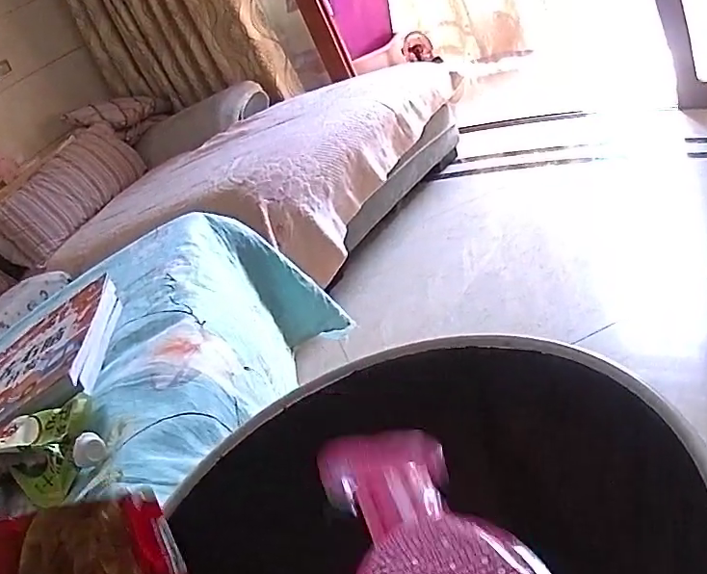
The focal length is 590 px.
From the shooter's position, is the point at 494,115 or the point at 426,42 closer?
the point at 494,115

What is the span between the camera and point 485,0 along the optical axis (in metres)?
3.188

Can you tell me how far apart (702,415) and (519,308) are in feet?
1.561

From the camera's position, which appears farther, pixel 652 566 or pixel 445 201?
pixel 445 201

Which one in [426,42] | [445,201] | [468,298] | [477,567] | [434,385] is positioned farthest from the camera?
[426,42]

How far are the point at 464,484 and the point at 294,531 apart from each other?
0.072m

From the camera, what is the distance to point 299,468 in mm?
226

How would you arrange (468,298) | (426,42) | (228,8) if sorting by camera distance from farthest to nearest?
(426,42) → (228,8) → (468,298)

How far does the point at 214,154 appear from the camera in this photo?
185.8 centimetres

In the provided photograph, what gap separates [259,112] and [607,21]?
194.8 centimetres

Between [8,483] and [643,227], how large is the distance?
1289 millimetres

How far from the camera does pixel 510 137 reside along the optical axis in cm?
209.9

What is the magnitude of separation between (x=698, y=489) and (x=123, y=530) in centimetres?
14.5

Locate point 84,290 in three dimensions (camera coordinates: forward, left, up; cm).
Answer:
(53.5, 25.9, 1.1)

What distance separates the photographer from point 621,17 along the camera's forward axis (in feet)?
9.088

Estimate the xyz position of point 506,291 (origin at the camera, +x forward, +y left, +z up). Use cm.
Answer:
(122.5, -31.8, -0.4)

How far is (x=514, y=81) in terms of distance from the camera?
9.470ft

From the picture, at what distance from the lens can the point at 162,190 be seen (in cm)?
178.9

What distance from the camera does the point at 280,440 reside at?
0.739ft

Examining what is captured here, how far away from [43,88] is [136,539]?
3.122 metres

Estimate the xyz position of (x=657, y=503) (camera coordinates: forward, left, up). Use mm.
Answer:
(144, -87, -59)

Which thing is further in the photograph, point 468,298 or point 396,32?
point 396,32

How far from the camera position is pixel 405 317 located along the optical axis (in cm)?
129.3
